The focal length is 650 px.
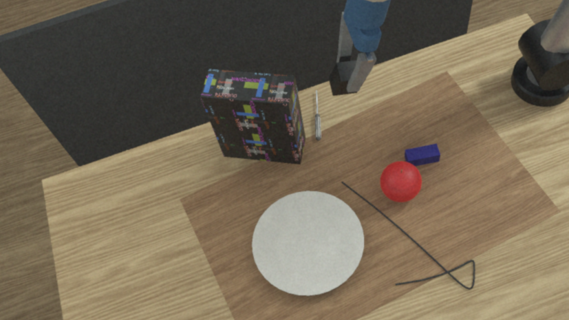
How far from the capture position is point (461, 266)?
1.207 metres

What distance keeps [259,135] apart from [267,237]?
202mm

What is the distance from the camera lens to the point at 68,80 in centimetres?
153.8

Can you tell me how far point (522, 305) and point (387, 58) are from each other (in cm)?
90.5

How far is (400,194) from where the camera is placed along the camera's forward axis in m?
1.240

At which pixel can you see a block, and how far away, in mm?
(422, 155), 1306 mm

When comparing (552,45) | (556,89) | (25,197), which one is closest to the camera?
(552,45)

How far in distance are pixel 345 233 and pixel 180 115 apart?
70.7 centimetres

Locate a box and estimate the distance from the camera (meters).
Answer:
(255, 115), 1.224 meters

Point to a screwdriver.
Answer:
(317, 122)

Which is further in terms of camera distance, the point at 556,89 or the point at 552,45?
the point at 556,89

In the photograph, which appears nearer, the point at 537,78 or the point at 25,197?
the point at 537,78

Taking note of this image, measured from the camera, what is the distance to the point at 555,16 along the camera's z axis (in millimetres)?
1223

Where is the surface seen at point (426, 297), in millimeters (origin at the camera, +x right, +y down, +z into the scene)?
(260, 252, 1190)

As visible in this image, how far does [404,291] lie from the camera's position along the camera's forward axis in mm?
1200

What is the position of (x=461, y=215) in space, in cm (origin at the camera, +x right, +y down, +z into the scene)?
(34.3, 10.8, 126.1)

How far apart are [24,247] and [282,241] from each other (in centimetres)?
124.1

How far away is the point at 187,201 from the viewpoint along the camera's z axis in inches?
53.15

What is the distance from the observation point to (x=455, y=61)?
1.446 m

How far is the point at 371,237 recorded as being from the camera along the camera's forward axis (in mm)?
1261
